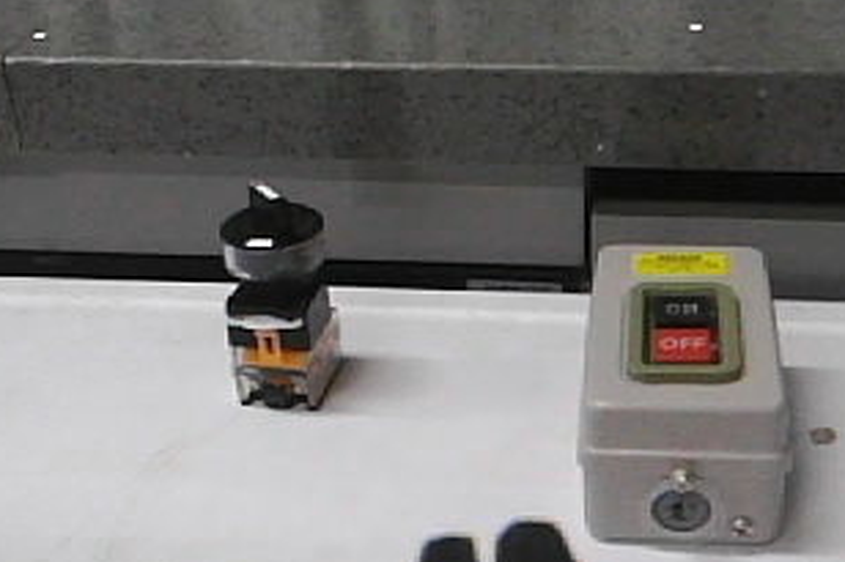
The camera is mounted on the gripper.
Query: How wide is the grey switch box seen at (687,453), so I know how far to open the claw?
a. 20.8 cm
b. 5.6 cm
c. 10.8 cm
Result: b
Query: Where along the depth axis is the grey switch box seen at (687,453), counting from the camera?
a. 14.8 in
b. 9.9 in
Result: a
